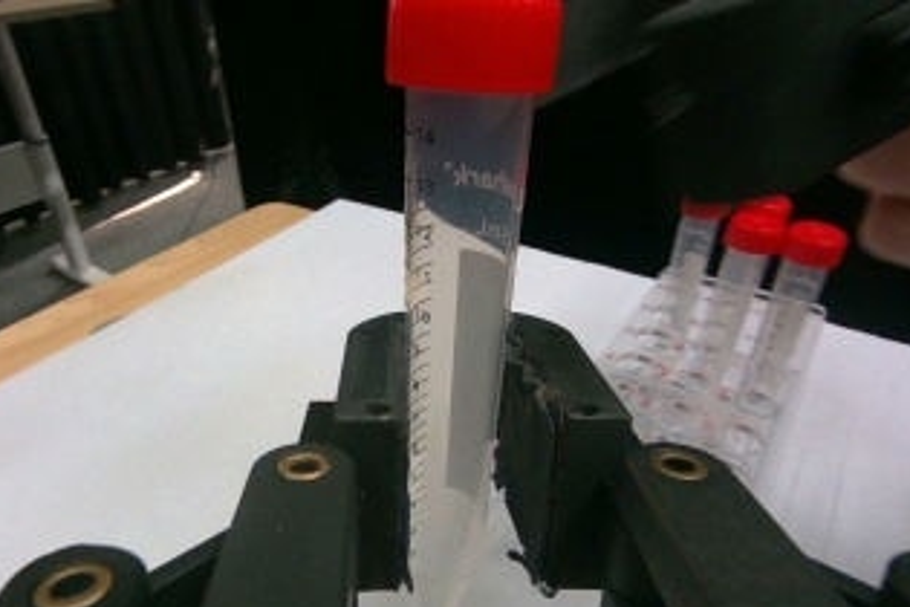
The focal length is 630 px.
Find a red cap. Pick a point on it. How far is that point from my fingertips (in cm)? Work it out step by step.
Where the fingertips would meet: pixel (449, 389), depth ~ 11.4 cm
Red cap: pixel (466, 44), depth ~ 6.4 cm
Ahead = object depth - fingertip depth = 6.4 - 11.4 = -5.0 cm
Right of the fingertips ~ -0.2 cm
Down from the fingertips ~ -3.8 cm
Total distance = sqrt(ahead**2 + right**2 + down**2) = sqrt((-5.0)**2 + (-0.2)**2 + (-3.8)**2) = 6.3 cm
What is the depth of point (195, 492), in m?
0.318
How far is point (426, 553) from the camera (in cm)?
10.3
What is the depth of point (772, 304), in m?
0.281
